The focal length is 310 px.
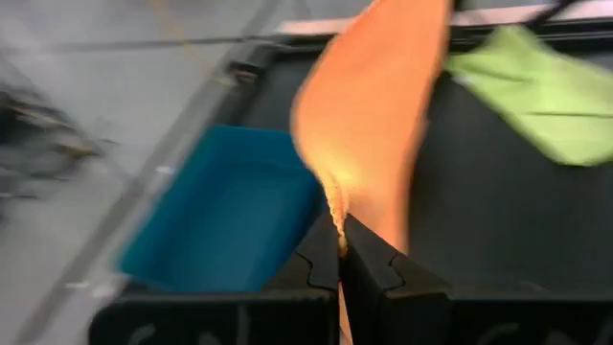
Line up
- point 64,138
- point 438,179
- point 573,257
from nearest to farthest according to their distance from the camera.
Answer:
1. point 573,257
2. point 438,179
3. point 64,138

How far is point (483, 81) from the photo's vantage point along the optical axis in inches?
21.16

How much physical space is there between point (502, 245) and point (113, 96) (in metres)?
2.905

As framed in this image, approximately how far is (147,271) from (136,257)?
0.031 meters

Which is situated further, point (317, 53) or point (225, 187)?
point (317, 53)

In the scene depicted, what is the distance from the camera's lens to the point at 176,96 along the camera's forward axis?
2.337 m

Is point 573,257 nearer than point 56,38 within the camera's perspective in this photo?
Yes

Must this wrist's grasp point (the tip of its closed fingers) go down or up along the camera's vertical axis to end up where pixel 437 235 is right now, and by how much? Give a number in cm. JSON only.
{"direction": "down", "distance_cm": 5.6}

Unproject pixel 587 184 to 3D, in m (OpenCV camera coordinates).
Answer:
(0.355, 0.011, 0.390)

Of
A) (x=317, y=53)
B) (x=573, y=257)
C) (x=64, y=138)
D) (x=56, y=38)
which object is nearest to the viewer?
(x=573, y=257)

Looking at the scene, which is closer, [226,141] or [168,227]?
[168,227]

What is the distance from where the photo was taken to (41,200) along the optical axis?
1873 millimetres

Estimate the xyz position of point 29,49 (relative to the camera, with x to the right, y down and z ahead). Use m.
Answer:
(-3.148, -1.419, 3.454)

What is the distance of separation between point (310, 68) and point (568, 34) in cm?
49.6

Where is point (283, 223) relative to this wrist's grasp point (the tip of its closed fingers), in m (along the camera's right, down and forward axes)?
(-0.043, 0.042, 0.282)

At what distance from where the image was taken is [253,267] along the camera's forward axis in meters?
0.403

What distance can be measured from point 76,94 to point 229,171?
290.4 cm

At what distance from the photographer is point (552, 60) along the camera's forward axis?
0.509 m

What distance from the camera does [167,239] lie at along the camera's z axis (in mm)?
444

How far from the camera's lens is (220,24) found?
9.883ft

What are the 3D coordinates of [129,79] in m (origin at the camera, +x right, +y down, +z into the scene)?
(-1.543, -0.830, 2.645)

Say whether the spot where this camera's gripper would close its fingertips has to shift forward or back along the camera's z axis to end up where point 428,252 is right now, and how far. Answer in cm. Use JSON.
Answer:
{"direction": "forward", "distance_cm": 26.5}

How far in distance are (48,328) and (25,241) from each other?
61.9cm

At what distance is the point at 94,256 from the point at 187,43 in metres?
2.134

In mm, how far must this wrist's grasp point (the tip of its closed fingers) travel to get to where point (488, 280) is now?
315

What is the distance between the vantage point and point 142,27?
3326mm

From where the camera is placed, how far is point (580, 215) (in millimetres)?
367
